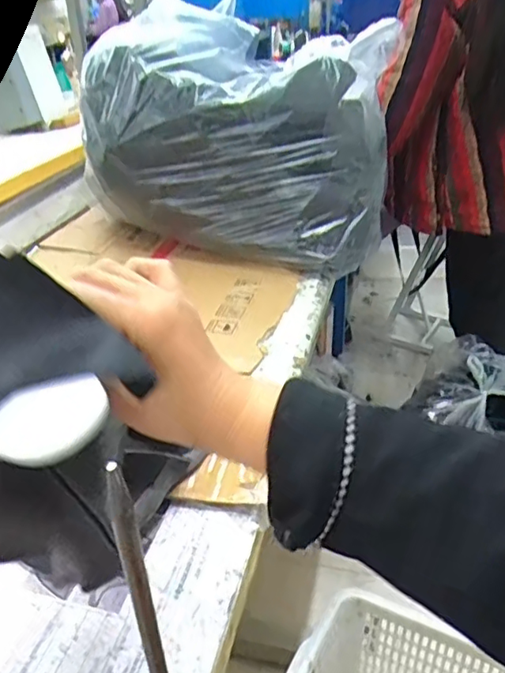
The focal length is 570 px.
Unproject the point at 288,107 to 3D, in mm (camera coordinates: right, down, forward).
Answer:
(52, -336, 825)

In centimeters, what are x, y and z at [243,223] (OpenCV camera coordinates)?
(-1.5, -18.4, 91.5)

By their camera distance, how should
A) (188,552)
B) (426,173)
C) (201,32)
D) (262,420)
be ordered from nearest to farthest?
(262,420)
(188,552)
(201,32)
(426,173)

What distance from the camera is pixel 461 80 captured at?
1.081 meters

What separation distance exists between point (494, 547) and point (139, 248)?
2.841ft

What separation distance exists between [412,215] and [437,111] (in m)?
0.278

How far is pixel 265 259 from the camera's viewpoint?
0.936 m

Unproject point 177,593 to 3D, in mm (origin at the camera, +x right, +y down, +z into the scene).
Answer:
(-58, 198, 437)

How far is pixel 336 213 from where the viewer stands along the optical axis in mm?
880

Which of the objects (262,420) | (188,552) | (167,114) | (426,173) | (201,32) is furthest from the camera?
(426,173)

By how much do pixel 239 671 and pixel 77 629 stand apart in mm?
794

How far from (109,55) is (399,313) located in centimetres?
162.8

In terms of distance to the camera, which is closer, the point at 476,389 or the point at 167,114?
the point at 167,114

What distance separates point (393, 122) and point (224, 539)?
1.027m

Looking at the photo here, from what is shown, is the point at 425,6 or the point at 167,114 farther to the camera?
the point at 425,6

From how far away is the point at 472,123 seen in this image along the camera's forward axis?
44.36 inches

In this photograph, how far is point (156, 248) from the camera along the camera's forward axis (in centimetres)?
104.1

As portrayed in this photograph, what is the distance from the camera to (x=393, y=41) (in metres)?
1.076

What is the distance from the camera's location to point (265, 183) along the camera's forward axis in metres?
0.880

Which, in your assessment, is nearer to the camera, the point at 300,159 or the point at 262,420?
the point at 262,420

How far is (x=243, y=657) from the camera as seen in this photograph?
1.090 metres

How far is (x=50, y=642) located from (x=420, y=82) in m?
1.118

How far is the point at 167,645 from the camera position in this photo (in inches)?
15.92
